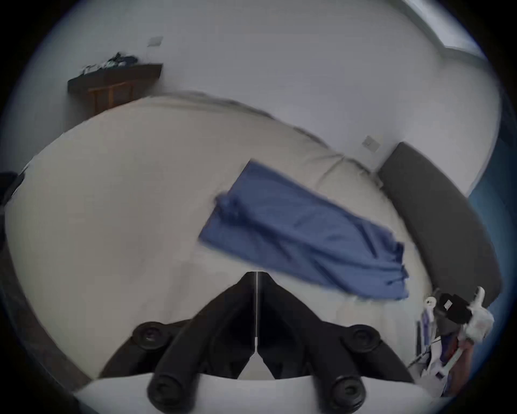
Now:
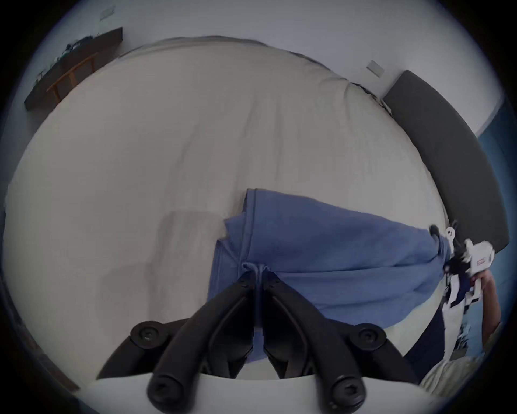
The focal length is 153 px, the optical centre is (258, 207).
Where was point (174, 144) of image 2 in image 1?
[159, 202]
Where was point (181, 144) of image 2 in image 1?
[163, 204]
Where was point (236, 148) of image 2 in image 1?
[193, 215]
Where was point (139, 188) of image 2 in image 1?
[132, 222]
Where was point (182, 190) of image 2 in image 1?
[154, 232]
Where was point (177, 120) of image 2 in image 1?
[167, 185]
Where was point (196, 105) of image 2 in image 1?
[183, 176]
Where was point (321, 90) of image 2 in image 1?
[298, 169]
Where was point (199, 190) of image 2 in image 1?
[162, 235]
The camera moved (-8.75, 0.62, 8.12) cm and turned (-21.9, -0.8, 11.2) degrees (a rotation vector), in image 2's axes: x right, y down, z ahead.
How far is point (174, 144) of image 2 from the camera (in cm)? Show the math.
Same point in image 1: (159, 202)
Lens distortion: too large to triangulate
Estimated depth ≈ 14.0 cm
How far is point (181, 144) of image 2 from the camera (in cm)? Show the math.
Same point in image 1: (163, 204)
Lens distortion: too large to triangulate
Estimated depth ≈ 14.2 cm
